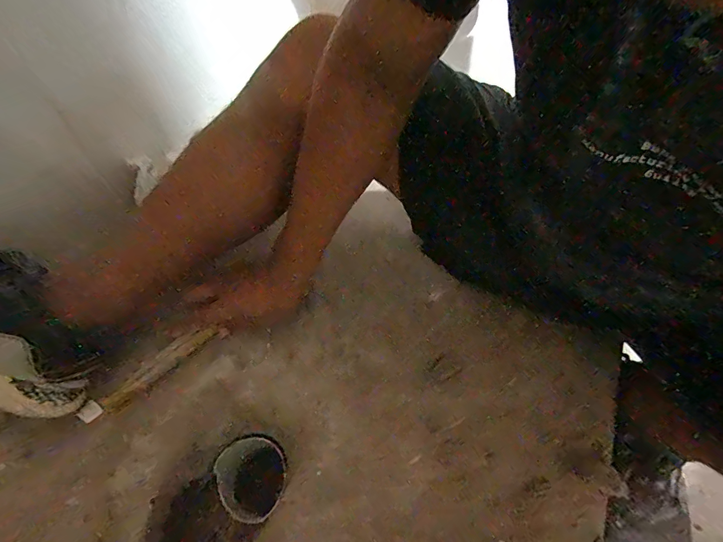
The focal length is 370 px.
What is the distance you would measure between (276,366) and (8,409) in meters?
0.261

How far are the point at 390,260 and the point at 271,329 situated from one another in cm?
17.8

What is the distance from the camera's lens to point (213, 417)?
440 mm

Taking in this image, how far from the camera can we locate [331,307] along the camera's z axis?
0.488 m

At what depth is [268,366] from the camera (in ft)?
1.550

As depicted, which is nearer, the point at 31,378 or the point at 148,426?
the point at 31,378

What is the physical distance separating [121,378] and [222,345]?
0.357ft

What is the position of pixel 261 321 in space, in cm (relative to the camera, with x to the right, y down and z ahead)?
(-12.6, 6.4, 46.8)

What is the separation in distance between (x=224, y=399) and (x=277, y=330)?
102 mm

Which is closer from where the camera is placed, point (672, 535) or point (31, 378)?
point (31, 378)

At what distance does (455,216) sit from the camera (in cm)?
48.5

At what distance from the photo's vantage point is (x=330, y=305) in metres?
0.487

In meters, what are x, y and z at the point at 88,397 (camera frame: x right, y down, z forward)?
(-0.293, 0.136, 0.397)

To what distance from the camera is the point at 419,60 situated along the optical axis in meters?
0.352

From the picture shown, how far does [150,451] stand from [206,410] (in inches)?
2.66

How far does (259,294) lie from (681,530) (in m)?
0.556

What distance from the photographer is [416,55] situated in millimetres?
346

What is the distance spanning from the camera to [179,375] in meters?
0.435

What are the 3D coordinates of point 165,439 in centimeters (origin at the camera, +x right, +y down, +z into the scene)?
(-22.1, 19.0, 41.9)

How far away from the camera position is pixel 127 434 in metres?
0.408
